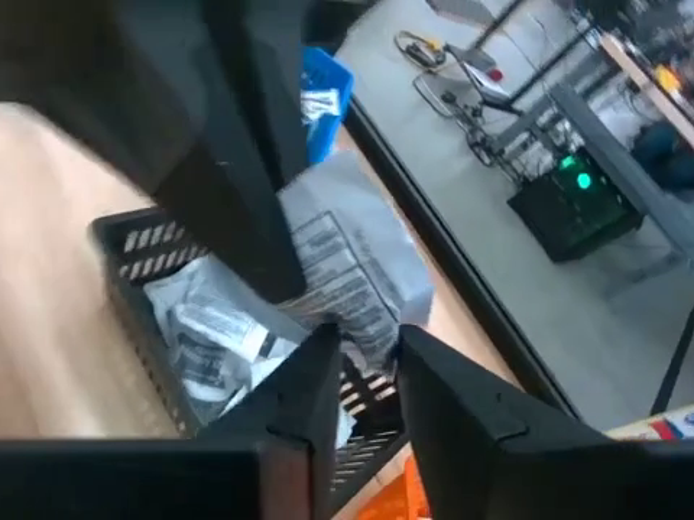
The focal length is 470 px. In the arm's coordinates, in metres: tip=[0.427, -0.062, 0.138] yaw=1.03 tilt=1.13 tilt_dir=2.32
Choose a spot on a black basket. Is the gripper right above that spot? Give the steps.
Black basket: at (148, 247)
Going straight down, the gripper lands at: (370, 341)
Offset right in the picture ≈ -0.045 m
Offset up in the picture ≈ 0.095 m
Picture right, in the arm's axes = (cos(yaw), sin(yaw)) = (cos(1.03), sin(1.03)) = (0.515, 0.857)
Picture up, in the arm's axes = (-sin(yaw), cos(yaw)) = (-0.857, 0.515)
Move = offset right × picture right + offset up × picture up = -0.045 × (0.515, 0.857) + 0.095 × (-0.857, 0.515) = (-0.105, 0.010) m
Target = tip + move = (0.427, -0.062) + (-0.105, 0.010) = (0.322, -0.052) m
Distance to move = √((-0.105)² + 0.010²) = 0.105 m
Lined up (within 0.02 m)? 0.105 ≥ 0.02, so no
